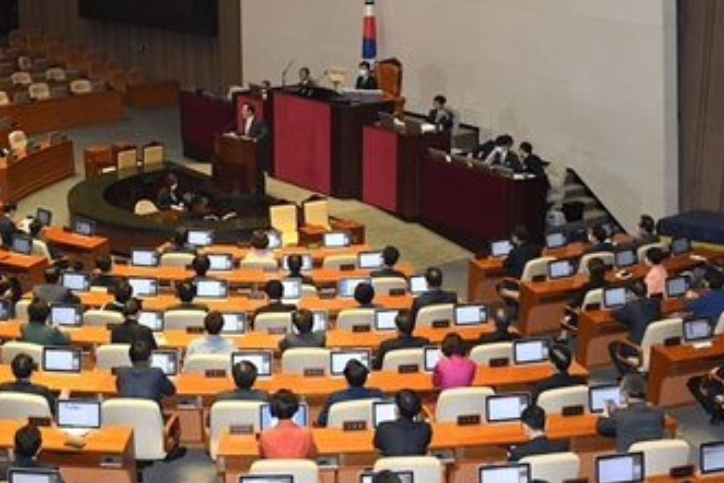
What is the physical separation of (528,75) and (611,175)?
2.33m

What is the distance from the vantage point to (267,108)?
21.3 meters

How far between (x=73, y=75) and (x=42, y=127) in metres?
3.07

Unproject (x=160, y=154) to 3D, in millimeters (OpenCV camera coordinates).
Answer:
(-3546, -1538, 21794)

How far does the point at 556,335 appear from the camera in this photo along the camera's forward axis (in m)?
14.4

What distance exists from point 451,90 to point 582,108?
10.6ft

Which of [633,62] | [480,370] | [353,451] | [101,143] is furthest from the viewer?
[101,143]

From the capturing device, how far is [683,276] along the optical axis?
548 inches

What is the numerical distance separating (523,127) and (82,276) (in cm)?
861

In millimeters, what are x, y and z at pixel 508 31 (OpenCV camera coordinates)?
(2344, -3354, 19793)

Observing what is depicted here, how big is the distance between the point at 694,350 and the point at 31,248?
27.0 feet

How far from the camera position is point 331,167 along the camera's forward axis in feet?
66.6

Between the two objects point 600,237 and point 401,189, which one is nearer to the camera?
point 600,237

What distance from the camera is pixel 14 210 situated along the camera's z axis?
1992 cm

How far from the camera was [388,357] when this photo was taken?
11184mm

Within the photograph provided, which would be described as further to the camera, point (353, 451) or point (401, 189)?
point (401, 189)

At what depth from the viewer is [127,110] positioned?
93.1 ft

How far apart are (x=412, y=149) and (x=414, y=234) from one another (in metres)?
1.31

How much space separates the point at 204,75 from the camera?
27781 millimetres

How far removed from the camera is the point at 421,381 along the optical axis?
11.0m

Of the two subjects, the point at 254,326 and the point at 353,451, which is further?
the point at 254,326

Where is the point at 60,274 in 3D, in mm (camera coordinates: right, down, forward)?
(-3308, 362, 13524)

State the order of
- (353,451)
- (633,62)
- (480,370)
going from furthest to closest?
(633,62), (480,370), (353,451)
